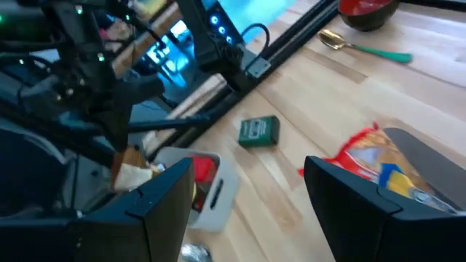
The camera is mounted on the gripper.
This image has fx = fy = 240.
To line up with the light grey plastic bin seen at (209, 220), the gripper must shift left.
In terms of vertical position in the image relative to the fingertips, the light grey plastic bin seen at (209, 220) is further down.
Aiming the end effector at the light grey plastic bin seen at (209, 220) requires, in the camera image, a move down.
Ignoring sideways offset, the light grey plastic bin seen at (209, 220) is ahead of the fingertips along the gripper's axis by 0.24 m.
